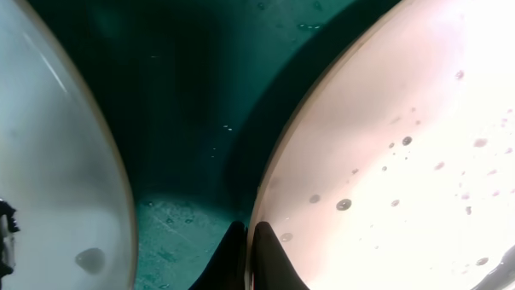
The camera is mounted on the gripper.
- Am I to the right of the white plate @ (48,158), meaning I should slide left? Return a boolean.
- true
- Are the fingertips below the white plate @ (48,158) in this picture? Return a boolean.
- true
